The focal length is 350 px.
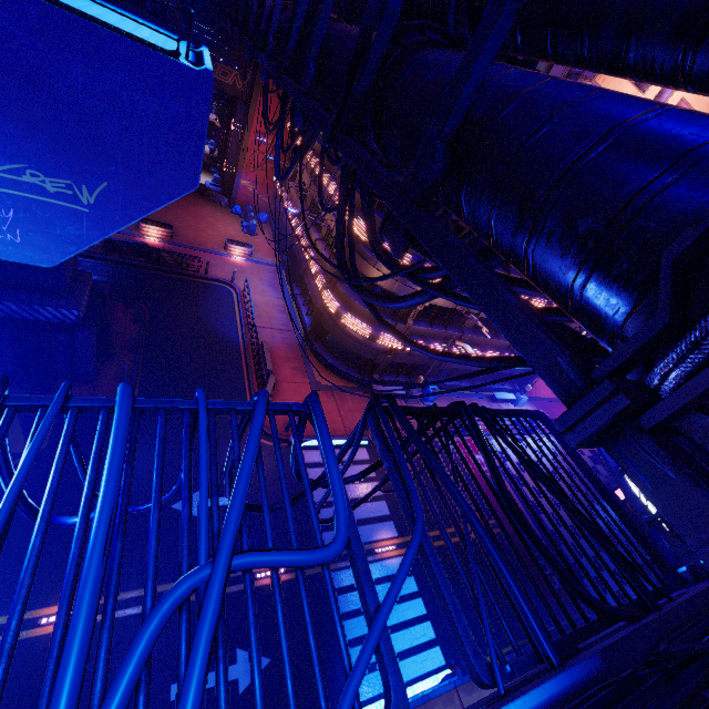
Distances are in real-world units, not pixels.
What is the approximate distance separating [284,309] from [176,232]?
1132cm

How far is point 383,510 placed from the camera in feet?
57.8

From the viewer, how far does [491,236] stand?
3064 mm

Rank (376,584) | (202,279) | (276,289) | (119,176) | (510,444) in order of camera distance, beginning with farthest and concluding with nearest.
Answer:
(276,289) → (202,279) → (376,584) → (119,176) → (510,444)

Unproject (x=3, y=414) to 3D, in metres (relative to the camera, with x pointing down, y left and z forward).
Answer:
(0.37, 2.18, 2.20)

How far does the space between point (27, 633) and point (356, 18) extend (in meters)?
18.0

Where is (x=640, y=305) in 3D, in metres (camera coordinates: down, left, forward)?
(-0.25, -1.48, 1.83)

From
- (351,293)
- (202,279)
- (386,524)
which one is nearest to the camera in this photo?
(386,524)

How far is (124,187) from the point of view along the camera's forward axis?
9.42 metres

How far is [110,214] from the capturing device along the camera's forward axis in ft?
32.0

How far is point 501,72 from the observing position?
315cm

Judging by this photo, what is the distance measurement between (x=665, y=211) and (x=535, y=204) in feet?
2.57

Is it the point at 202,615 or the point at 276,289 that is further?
the point at 276,289

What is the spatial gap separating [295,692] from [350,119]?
579cm

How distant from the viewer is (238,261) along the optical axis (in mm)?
29109

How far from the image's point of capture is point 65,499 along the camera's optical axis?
1268cm

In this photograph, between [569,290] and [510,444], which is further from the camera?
[510,444]

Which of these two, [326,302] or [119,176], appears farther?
[326,302]

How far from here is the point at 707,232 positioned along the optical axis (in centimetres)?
148

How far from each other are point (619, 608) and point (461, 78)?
440cm

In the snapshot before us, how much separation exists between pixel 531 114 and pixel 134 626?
15.5 meters

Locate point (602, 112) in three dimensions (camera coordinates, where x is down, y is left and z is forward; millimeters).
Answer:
(-1559, -1595, 2283)

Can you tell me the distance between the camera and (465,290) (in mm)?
2551
